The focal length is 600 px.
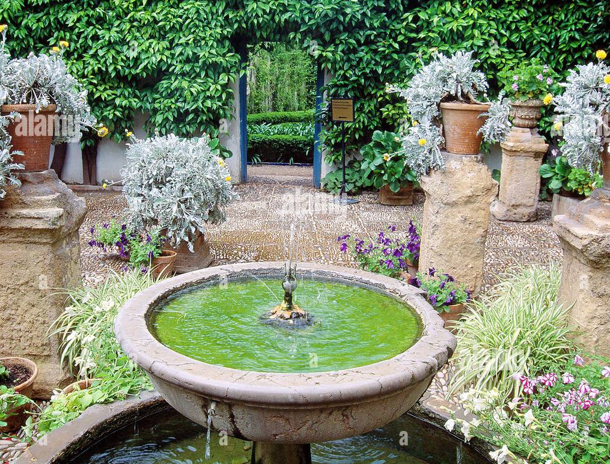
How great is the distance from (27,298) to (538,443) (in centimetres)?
306

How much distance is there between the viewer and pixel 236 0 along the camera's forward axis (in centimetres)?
934

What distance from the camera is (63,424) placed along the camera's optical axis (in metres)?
3.08

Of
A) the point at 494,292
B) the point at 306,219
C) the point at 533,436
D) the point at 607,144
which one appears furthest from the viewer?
the point at 306,219

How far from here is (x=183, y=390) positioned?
219 cm

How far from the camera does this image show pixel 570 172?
25.7ft

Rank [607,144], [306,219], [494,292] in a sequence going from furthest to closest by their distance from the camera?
[306,219], [494,292], [607,144]

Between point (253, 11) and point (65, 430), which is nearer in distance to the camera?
point (65, 430)

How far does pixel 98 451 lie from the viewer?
9.99 feet

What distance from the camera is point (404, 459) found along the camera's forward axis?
126 inches

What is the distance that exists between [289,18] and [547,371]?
744cm

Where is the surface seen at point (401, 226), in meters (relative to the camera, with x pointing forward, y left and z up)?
(7.84, -1.26, 0.07)

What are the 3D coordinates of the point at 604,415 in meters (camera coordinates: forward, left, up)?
(2.57, -1.30, -0.79)

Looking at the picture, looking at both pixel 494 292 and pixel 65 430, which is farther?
pixel 494 292

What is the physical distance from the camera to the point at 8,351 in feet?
12.6

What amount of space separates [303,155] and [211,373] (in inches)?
520

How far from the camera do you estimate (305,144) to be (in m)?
15.0

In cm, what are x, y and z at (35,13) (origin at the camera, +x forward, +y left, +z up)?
(925, 413, 335)

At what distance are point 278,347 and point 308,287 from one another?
2.37 ft

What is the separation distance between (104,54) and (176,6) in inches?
53.4

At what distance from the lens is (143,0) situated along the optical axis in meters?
9.26

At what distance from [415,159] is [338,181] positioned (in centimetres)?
466

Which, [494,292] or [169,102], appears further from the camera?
[169,102]
